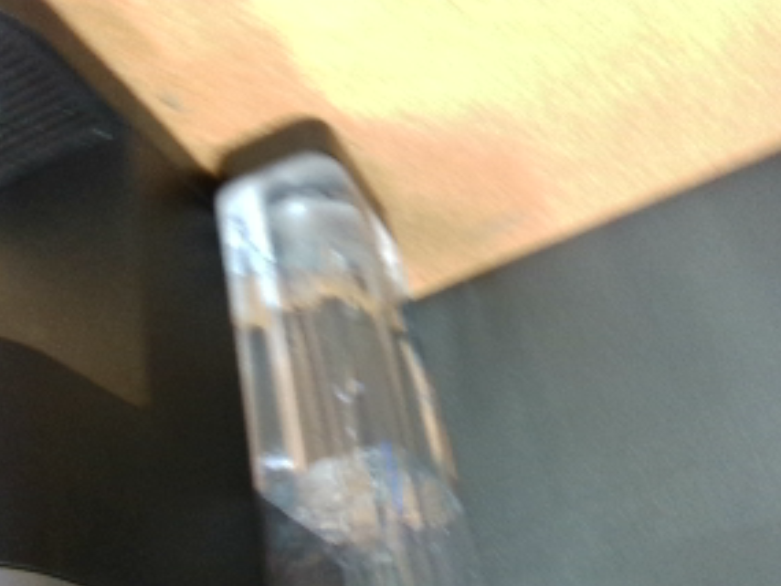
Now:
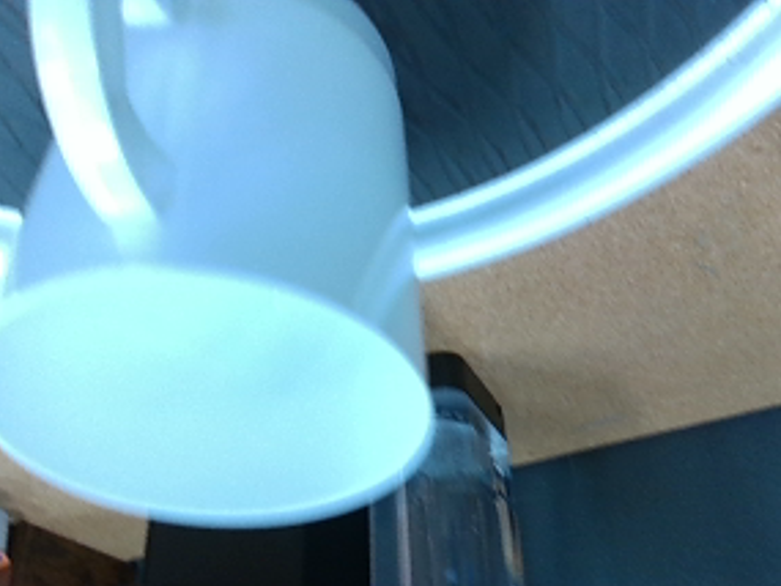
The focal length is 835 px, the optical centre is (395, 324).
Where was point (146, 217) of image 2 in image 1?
out of view
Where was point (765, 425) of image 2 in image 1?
[676, 206]
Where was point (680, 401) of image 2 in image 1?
[584, 183]
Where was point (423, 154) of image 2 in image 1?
out of view
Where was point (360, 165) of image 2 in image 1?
out of view
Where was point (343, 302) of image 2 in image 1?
out of view
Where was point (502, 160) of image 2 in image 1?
out of view
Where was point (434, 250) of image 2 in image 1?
out of view
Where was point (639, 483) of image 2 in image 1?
[546, 291]
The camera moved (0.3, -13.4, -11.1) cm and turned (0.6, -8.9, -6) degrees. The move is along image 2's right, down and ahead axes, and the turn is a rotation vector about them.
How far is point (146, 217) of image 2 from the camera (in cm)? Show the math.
Same point in image 1: out of view, so can't triangulate
Estimated depth: about 11.2 cm
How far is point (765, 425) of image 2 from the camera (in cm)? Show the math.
Same point in image 1: (676, 206)
Lens distortion: small
Without the rotation = (676, 206) rotated by (-0.6, 8.9, 6) degrees = (840, 246)
Shift in y = 246 - 425 = -179 px
Pixels from centre = 246 - 324 = -78 px
Depth = (focal length * move down - pixels from centre * move ahead) / shift = (835 * (-13.4) - (-78) * (-11.1)) / (-179) = (-11189 - 865.8) / (-179) = -12054.8 / (-179) = 67.3 cm
